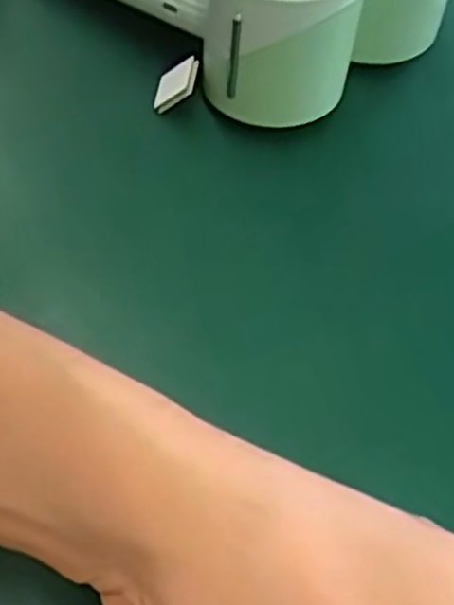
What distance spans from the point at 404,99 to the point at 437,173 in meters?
0.040

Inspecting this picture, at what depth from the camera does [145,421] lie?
0.579 ft

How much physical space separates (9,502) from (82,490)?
2.2 cm

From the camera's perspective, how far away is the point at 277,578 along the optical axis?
0.527ft

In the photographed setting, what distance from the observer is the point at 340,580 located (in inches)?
6.50

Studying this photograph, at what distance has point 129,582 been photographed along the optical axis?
183 mm

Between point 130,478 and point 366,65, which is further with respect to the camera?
point 366,65

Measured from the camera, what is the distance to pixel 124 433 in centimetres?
17.4

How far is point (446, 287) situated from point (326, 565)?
258 mm

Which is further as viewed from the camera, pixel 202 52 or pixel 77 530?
pixel 202 52

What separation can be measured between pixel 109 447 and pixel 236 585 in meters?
0.042

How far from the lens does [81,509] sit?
0.177 m

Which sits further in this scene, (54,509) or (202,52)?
(202,52)

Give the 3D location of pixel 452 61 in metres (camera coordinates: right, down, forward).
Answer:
(0.101, -0.109, 0.361)

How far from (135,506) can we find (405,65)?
0.268m

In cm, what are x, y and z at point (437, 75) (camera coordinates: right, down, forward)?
(9.5, -10.3, 36.2)

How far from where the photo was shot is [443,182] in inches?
15.01

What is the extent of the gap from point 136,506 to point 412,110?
0.854ft

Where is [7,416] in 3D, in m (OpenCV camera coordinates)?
(-0.054, 0.028, 0.181)

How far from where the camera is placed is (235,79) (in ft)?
1.032

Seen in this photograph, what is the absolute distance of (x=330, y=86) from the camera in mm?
326
